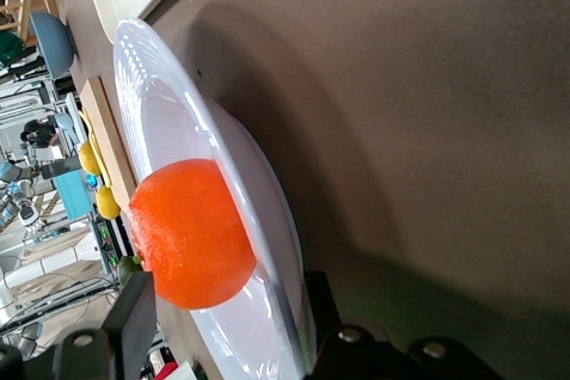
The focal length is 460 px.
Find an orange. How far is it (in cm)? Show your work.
Pixel: (188, 234)
Edges: (161, 169), (217, 303)
Size in pixels = √((217 − 161)² + (303 − 169)²) = 145 px
Actual size ≈ 6.7 cm
Distance = focal length × actual size ÷ size in pixels = 460 × 6.7 ÷ 145 = 21.3 cm
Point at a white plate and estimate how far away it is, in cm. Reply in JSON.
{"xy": [249, 333], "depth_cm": 25.0}
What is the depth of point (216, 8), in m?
0.205
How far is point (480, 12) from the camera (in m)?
0.089
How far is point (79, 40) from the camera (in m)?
0.775
